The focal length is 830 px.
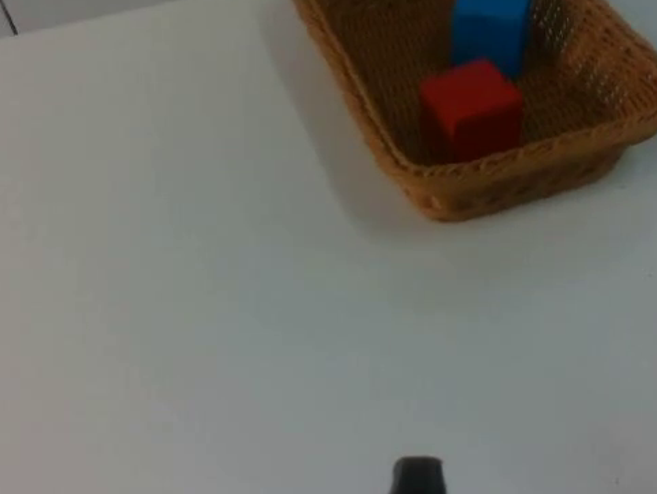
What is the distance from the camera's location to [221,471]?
43.8cm

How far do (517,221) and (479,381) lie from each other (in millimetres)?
126

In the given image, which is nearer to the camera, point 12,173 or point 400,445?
point 400,445

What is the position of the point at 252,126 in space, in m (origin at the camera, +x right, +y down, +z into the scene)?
(-0.056, -0.089, 0.627)

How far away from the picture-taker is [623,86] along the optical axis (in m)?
0.55

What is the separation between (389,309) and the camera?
0.50 meters

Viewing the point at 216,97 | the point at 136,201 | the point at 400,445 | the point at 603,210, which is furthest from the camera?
the point at 216,97

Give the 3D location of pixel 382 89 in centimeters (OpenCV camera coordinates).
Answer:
(4.0, -11.6, 62.1)

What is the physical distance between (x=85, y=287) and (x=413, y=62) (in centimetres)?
29.3

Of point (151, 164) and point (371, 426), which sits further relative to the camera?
point (151, 164)

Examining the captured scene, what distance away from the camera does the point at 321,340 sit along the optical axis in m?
0.49

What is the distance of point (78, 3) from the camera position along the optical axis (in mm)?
729

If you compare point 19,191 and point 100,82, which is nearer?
point 19,191

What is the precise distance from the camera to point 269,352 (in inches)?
19.17

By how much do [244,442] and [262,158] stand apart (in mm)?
227

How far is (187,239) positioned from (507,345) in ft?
0.72

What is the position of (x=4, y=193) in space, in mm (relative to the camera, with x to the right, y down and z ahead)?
(-224, -37, 602)

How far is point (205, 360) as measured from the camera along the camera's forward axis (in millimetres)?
487

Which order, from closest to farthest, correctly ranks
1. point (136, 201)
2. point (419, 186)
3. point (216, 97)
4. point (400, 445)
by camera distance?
1. point (400, 445)
2. point (419, 186)
3. point (136, 201)
4. point (216, 97)

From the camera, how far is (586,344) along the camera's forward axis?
468 mm

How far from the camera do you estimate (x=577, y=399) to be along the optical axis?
1.461ft

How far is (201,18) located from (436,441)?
1.463 feet

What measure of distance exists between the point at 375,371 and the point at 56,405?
0.588 feet
